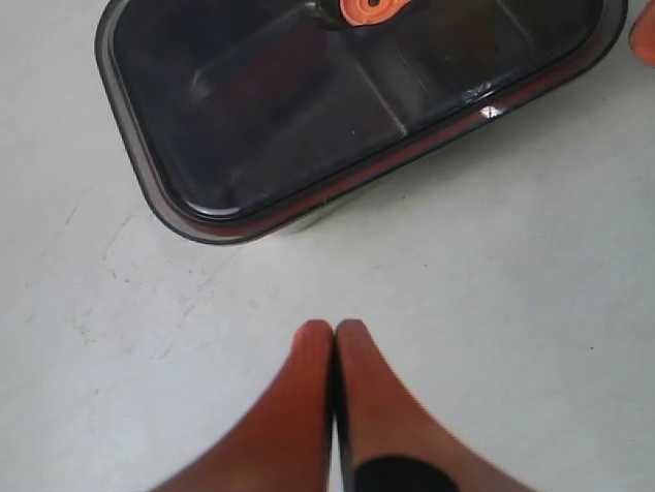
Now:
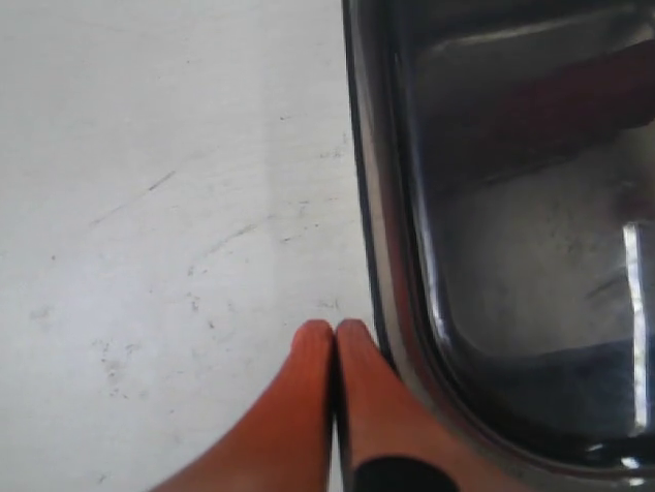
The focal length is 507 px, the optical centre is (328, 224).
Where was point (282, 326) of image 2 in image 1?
[165, 262]
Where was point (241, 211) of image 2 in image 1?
[120, 212]
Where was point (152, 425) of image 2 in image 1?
[114, 348]
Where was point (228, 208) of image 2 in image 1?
[113, 213]
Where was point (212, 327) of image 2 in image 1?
[127, 281]
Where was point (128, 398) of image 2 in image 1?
[96, 340]
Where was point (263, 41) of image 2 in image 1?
[100, 116]
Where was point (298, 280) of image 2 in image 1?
[165, 234]
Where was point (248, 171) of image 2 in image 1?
[116, 188]
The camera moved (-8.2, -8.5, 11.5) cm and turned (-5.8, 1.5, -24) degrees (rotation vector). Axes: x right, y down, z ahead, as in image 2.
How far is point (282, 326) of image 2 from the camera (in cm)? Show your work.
Same point in image 1: (165, 262)
Lens distortion: small
Corrected for the turn = (165, 262) rotated by (5.8, -1.5, 24) degrees = (159, 139)
Disparity in y = 139 - 326 = -187 px
Pixels from centre = 139 - 224 = -85 px
Depth = (focal length * move down - pixels from centre * move ahead) / disparity = (507 * (-8.5) - (-85) * 11.5) / (-187) = (-4309.5 - (-977.5)) / (-187) = -3332 / (-187) = 17.8 cm
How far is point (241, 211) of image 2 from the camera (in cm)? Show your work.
Same point in image 1: (120, 212)
Lens distortion: small
Corrected for the turn = (120, 212) rotated by (5.8, -1.5, 24) degrees = (136, 72)
Disparity in y = 72 - 211 = -139 px
Pixels from centre = 72 - 224 = -152 px
Depth = (focal length * move down - pixels from centre * move ahead) / disparity = (507 * (-8.5) - (-152) * 11.5) / (-139) = (-4309.5 - (-1748)) / (-139) = -2561.5 / (-139) = 18.4 cm
